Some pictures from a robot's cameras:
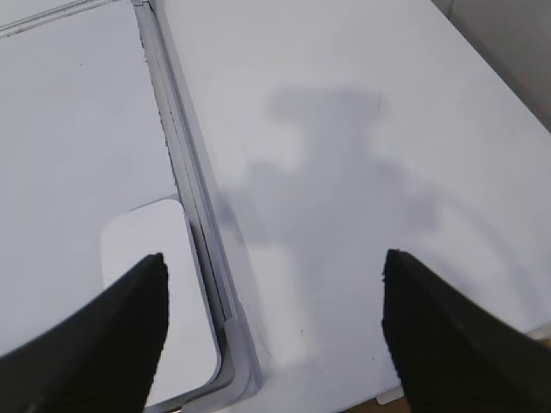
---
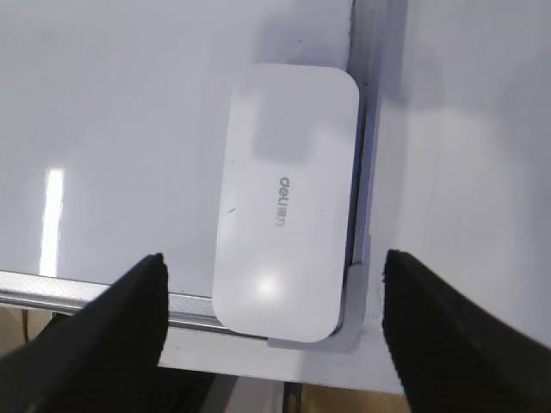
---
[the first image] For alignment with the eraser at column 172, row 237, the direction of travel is left.
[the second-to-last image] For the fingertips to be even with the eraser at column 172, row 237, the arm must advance 7.0 inches.
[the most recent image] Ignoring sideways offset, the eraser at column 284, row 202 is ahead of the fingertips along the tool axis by 3.5 inches.
